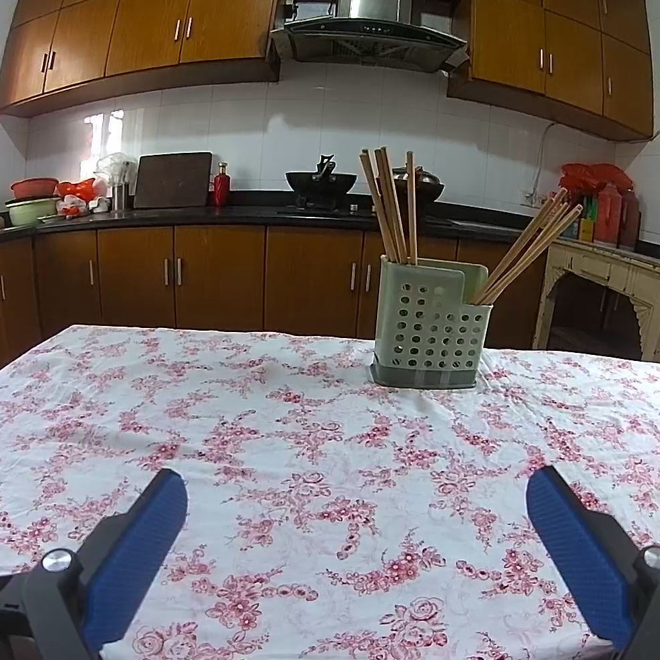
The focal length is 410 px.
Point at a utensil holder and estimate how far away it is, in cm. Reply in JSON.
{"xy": [428, 334], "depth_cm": 45.9}
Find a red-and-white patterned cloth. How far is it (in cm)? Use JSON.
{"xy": [357, 586], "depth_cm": 21.6}
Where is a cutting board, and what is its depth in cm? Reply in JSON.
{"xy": [170, 178], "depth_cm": 183.1}
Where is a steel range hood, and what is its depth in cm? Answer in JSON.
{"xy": [372, 29], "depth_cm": 132.6}
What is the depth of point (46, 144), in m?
1.707
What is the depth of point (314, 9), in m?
1.593
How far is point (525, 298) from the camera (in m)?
1.670
